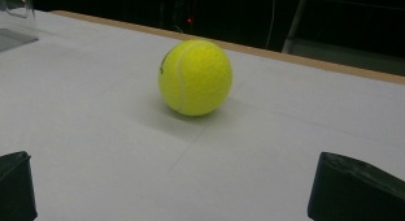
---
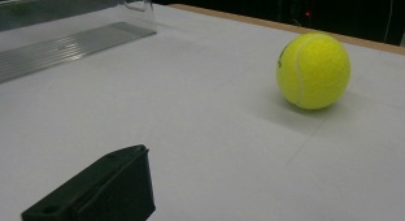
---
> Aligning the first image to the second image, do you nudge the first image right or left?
right
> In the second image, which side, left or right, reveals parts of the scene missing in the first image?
left
